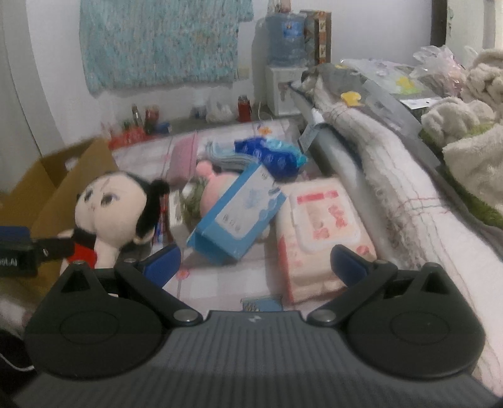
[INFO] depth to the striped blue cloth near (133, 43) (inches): 51.3
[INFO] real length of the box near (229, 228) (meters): 0.134
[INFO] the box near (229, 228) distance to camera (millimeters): 288
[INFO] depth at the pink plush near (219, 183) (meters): 0.335
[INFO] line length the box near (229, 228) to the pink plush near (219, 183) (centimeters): 7.7
